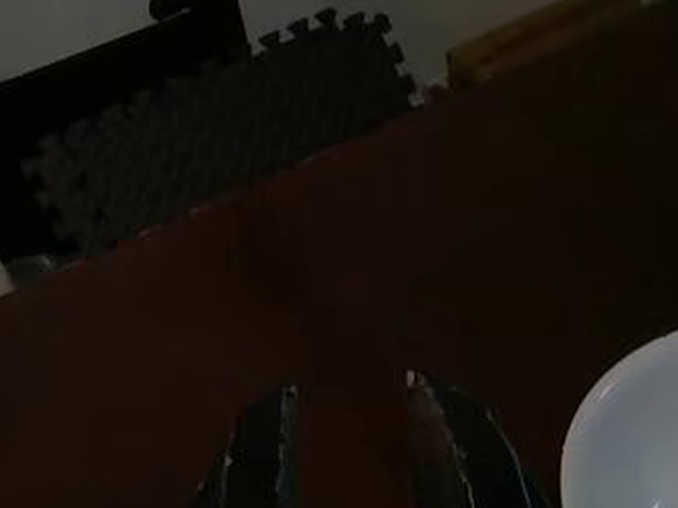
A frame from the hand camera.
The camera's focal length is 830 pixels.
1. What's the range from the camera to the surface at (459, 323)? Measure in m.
0.363 m
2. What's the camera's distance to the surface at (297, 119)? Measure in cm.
112.4 cm
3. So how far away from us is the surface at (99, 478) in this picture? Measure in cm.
32.0 cm
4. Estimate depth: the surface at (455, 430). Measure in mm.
91 mm
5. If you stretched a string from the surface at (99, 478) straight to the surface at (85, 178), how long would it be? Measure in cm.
76.2 cm
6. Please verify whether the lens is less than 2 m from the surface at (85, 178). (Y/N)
Y
